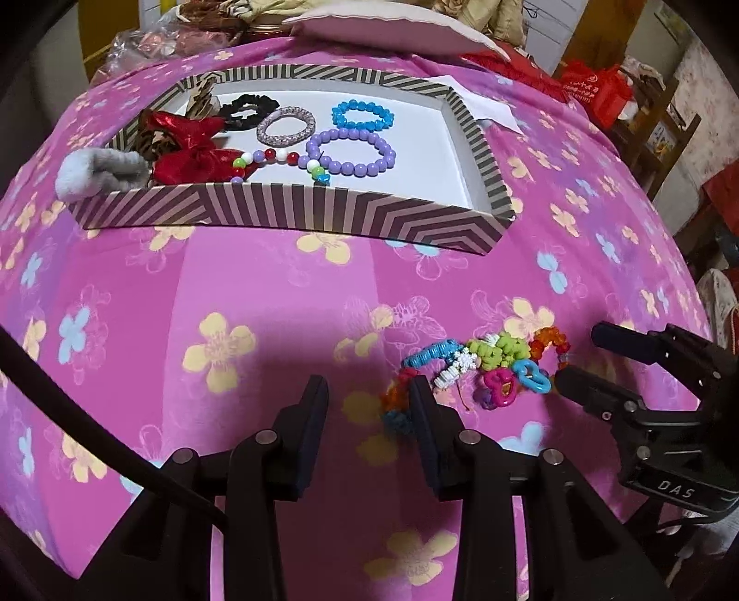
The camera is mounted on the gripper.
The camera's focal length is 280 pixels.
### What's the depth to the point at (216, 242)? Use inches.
6.0 in

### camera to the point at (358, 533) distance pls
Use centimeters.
10.0 cm

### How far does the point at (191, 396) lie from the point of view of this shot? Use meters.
0.114 m

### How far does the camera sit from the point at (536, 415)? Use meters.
0.137 m

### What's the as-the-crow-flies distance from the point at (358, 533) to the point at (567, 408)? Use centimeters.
14.2 cm

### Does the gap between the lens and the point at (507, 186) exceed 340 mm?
No

